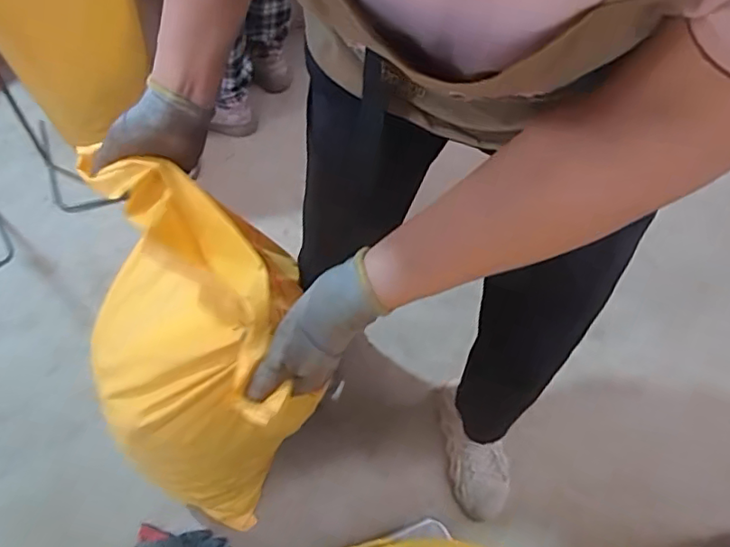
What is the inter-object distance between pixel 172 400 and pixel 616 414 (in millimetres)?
905

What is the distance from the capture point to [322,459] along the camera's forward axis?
1024 millimetres

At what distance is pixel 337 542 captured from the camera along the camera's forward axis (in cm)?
95.4

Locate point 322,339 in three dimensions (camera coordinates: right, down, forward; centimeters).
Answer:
(-3.3, 5.0, 41.2)

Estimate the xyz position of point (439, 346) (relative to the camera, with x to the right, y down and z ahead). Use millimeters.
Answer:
(149, 153, 1181)

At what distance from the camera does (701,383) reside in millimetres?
1162

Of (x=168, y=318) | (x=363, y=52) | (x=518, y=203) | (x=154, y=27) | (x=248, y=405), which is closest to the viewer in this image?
(x=518, y=203)

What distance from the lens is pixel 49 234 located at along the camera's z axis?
49.90 inches

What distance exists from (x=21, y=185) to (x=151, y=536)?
939mm

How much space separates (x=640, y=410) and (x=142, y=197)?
3.371ft

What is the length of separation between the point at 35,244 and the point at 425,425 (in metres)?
0.99

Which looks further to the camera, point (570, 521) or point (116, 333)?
point (570, 521)

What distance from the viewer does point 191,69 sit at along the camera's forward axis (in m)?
0.49

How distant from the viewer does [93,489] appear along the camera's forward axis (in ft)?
3.17

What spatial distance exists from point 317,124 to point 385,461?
671 millimetres

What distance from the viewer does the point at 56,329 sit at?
1.15 m

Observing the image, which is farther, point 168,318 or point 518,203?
point 168,318

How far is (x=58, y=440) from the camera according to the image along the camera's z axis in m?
1.00

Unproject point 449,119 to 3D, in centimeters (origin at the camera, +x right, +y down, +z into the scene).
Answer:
(7.4, -14.0, 53.6)

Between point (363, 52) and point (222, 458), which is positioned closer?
point (363, 52)

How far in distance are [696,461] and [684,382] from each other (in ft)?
0.52

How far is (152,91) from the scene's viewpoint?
1.630 ft

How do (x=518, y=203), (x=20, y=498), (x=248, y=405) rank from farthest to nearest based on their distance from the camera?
(x=20, y=498), (x=248, y=405), (x=518, y=203)
